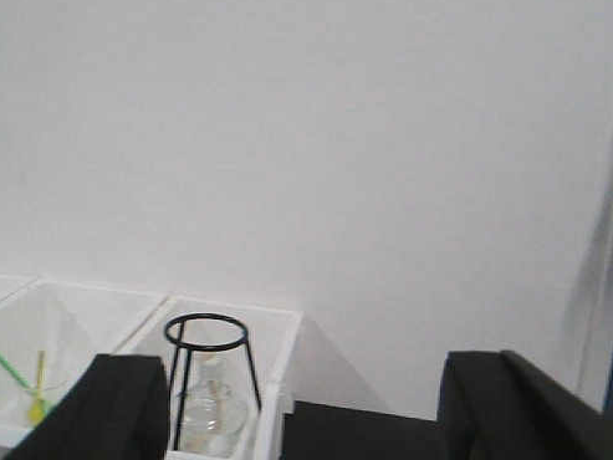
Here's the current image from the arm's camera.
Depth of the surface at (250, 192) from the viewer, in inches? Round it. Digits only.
27
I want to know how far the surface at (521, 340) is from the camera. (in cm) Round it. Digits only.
68
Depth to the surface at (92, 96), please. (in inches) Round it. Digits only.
27
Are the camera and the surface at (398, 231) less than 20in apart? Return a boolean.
False
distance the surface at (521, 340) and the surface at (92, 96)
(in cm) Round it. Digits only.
54
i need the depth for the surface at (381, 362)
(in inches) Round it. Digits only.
28
